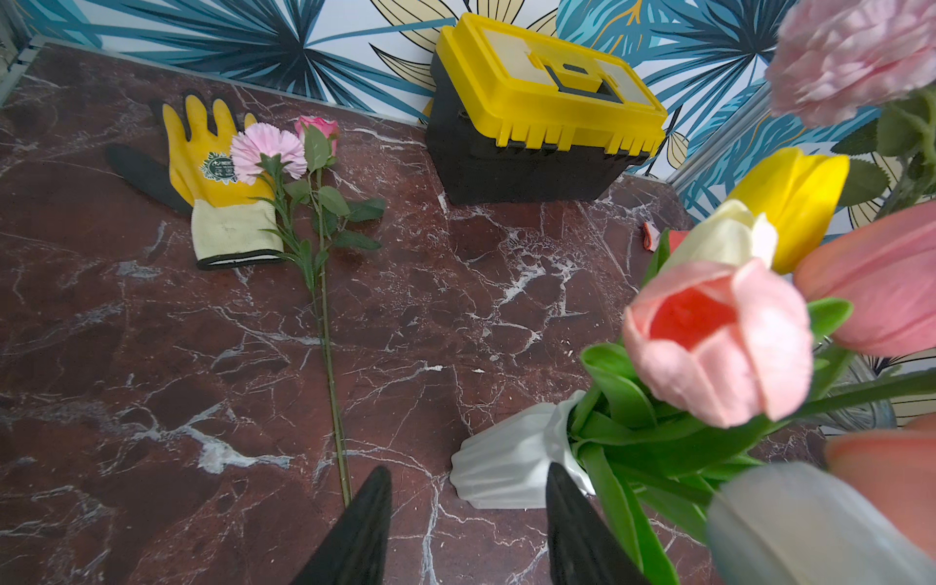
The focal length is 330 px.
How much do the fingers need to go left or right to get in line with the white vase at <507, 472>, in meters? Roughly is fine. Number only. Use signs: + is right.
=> +0.03
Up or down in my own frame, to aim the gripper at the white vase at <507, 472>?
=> down
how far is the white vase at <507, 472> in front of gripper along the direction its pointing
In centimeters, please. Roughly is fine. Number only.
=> 9
